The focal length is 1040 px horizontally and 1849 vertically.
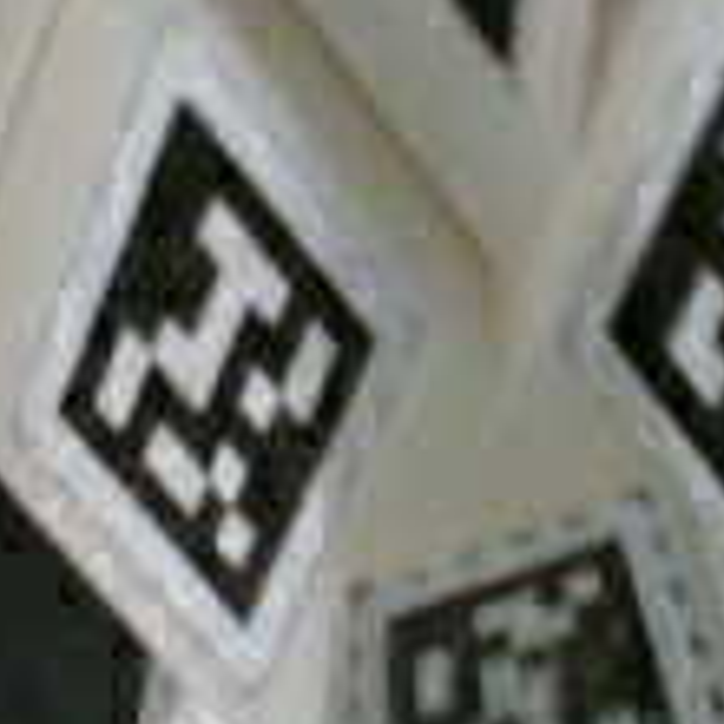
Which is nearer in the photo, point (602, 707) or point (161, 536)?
point (602, 707)

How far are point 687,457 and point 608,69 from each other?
20mm

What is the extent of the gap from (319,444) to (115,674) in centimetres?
13.2

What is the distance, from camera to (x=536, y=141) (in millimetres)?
92

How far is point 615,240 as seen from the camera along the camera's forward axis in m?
0.085

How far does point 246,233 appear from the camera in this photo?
0.086m

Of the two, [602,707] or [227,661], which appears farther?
[227,661]

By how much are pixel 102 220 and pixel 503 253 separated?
0.114ft

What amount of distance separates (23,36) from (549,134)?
44 millimetres

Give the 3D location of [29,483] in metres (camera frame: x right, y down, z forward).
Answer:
(-0.029, 0.006, 0.090)

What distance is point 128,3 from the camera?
0.271 feet

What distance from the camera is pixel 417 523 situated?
8.9 cm

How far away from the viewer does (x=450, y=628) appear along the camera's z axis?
8.2cm

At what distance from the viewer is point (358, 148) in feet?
0.288

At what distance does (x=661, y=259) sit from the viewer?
8.5 centimetres

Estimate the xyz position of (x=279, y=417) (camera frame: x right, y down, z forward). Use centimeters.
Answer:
(-0.7, 0.3, 8.8)

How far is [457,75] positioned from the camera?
0.298 ft

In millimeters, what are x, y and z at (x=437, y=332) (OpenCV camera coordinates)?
(6, -1, 87)

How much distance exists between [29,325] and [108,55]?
15 millimetres
